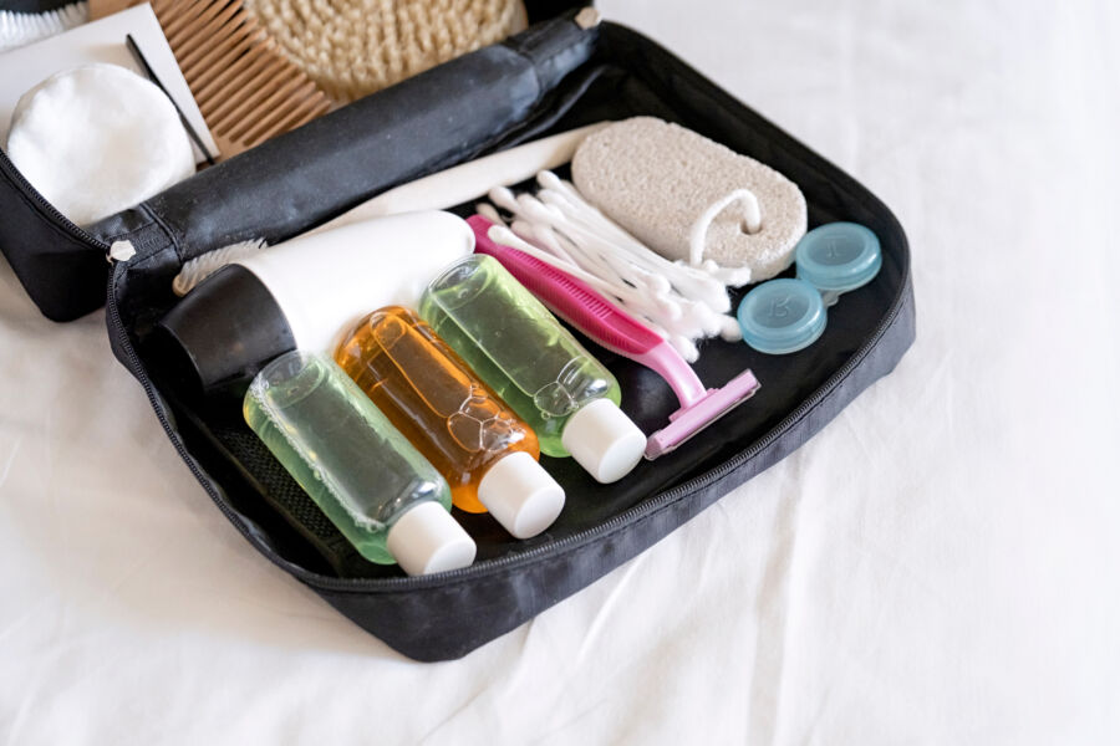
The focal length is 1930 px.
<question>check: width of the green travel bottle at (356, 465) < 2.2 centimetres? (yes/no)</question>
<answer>no</answer>
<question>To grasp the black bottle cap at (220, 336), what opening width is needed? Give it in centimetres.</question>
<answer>4.4</answer>
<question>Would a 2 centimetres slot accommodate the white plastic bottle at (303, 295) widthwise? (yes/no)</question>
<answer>no</answer>
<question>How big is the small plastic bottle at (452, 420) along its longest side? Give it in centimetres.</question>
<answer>9.0</answer>
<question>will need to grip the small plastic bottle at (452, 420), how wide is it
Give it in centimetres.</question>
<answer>3.0</answer>
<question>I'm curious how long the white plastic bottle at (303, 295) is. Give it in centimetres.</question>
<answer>11.2</answer>
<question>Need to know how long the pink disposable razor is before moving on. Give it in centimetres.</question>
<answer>10.9</answer>
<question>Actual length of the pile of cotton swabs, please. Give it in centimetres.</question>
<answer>10.1</answer>
